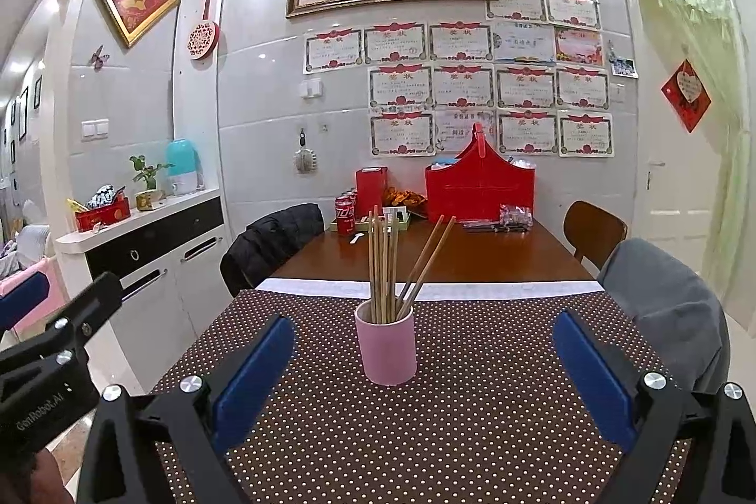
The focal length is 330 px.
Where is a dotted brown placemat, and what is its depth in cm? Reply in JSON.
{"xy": [484, 460], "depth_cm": 28.9}
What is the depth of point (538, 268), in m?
0.787
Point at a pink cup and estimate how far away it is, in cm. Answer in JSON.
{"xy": [387, 348], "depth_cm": 39.8}
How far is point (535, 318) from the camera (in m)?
0.564
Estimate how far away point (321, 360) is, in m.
0.467
